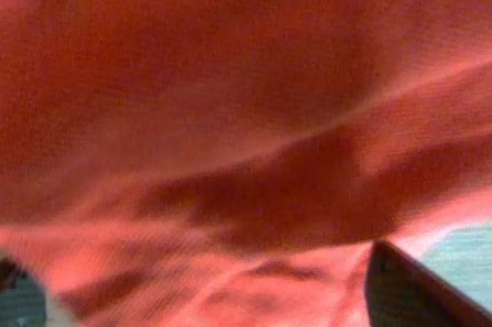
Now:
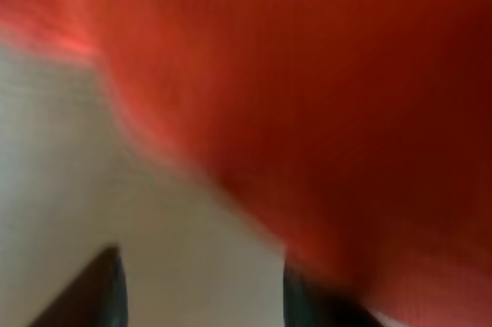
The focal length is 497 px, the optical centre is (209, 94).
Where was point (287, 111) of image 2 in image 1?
[65, 177]
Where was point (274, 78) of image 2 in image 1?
[39, 132]
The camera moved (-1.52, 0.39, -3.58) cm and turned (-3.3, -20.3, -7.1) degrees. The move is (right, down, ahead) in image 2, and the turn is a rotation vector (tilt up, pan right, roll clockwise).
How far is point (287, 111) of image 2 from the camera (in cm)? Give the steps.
Match in image 1: (65, 177)
Lens distortion: small
Corrected for the turn = (65, 177) rotated by (3.3, 20.3, 7.1) degrees = (238, 138)
Parallax in x = 238 - 287 = -49 px
Pixels from centre = 238 - 209 = 29 px
Depth = (focal length * move right - pixels from centre * move ahead) / parallax = (497 * (-1.52) - 29 * (-3.58)) / (-49) = (-755.44 - (-103.82)) / (-49) = -651.62 / (-49) = 13.3 cm
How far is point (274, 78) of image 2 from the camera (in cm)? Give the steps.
Match in image 1: (39, 132)
Lens distortion: small
Corrected for the turn = (39, 132) rotated by (3.3, 20.3, 7.1) degrees = (220, 92)
Parallax in x = 220 - 274 = -54 px
Pixels from centre = 220 - 209 = 11 px
Depth = (focal length * move right - pixels from centre * move ahead) / parallax = (497 * (-1.52) - 11 * (-3.58)) / (-54) = (-755.44 - (-39.38)) / (-54) = -716.06 / (-54) = 13.3 cm
